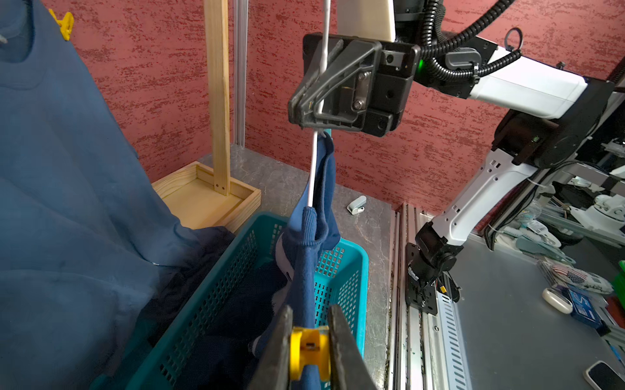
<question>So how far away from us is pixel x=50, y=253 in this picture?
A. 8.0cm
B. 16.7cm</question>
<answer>B. 16.7cm</answer>
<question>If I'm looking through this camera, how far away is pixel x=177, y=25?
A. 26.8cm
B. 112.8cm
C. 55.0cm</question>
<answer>C. 55.0cm</answer>
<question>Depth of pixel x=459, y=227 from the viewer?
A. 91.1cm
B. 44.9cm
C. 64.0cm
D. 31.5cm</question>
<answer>B. 44.9cm</answer>
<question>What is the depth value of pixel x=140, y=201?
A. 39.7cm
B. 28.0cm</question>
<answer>A. 39.7cm</answer>
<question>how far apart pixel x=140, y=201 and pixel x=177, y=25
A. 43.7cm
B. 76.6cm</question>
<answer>A. 43.7cm</answer>
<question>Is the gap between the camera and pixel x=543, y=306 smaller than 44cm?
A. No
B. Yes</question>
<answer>A. No</answer>
